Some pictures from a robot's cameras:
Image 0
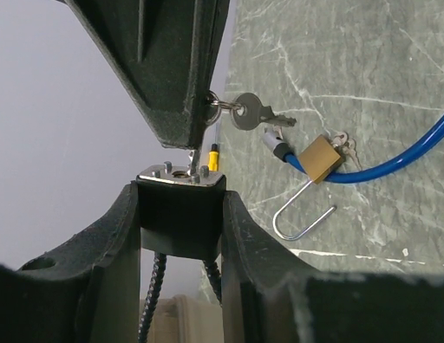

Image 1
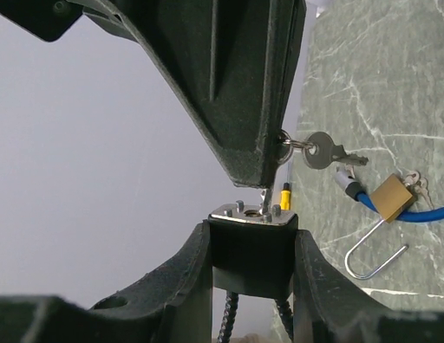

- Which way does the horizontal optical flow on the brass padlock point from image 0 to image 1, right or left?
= right
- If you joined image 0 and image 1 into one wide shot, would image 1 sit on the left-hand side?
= yes
